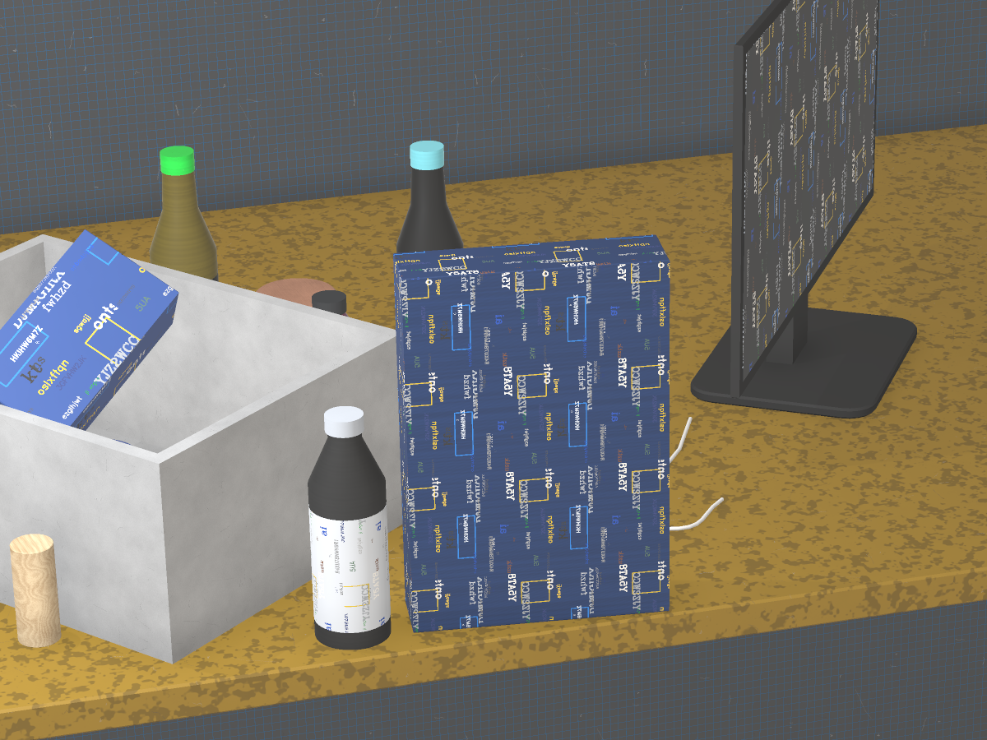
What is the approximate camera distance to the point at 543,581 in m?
2.550

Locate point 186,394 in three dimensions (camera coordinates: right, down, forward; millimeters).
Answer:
(-265, 21, 2825)

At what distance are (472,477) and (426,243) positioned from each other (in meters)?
0.444

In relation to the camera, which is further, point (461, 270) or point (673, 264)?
point (673, 264)

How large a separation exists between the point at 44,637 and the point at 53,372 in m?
0.238

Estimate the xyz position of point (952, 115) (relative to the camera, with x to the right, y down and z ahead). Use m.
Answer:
(0.501, -0.278, 3.587)

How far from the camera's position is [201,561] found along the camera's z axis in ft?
8.249

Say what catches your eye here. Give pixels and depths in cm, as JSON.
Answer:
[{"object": "bottle", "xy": [349, 538], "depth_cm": 249.0}, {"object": "box", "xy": [82, 334], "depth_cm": 268.0}]

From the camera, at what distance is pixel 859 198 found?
123.51 inches

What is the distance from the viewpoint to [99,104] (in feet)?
10.923

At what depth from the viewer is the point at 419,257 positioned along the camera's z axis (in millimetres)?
2470

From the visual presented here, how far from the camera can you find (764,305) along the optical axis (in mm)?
2812

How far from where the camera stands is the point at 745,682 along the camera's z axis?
3.803 m

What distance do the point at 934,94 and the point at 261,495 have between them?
127.4cm

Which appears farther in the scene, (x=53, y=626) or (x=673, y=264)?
(x=673, y=264)

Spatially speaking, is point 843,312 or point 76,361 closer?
point 76,361

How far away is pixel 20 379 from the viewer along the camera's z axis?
8.703ft

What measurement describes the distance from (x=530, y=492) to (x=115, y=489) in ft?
1.037
